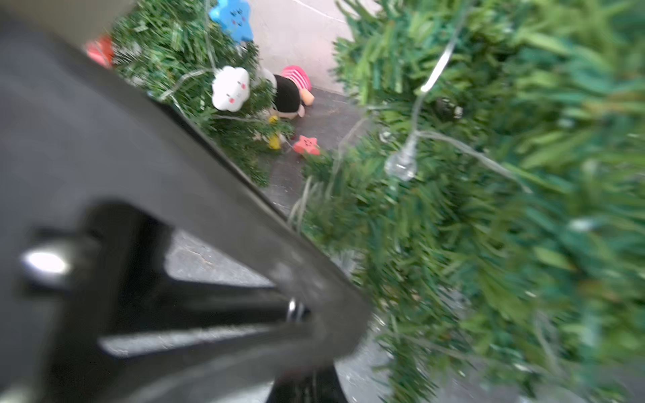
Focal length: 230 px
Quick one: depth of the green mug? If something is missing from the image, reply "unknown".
unknown
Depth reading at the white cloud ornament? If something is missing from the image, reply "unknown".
262 mm
